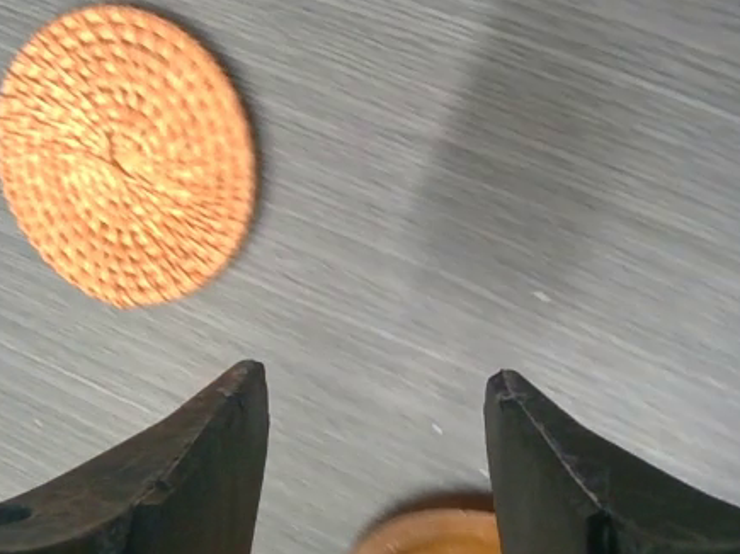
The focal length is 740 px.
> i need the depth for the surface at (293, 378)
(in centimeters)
Maybe 25.4cm.
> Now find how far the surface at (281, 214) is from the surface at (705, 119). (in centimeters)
It's about 12.8cm.
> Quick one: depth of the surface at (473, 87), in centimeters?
21.1cm, roughly.
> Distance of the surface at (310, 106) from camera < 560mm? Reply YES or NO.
YES.
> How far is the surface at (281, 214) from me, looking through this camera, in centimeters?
The depth is 23.9cm.
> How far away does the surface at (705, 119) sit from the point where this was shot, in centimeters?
Maybe 19.5cm.
